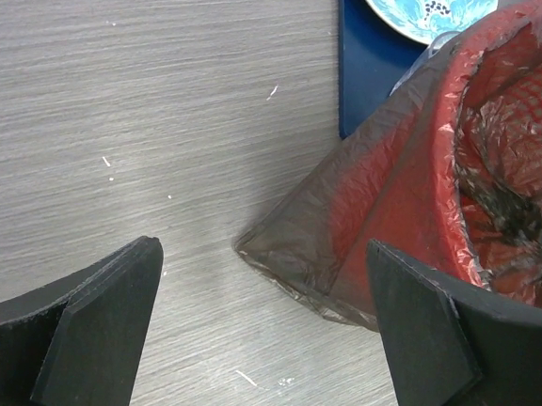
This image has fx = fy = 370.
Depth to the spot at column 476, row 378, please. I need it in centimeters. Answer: 7.2
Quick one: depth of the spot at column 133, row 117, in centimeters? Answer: 36.0
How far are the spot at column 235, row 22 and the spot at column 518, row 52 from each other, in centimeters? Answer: 28.6
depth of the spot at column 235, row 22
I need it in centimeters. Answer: 40.8
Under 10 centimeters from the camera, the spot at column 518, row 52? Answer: No.
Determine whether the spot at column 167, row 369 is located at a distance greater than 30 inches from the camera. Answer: No.
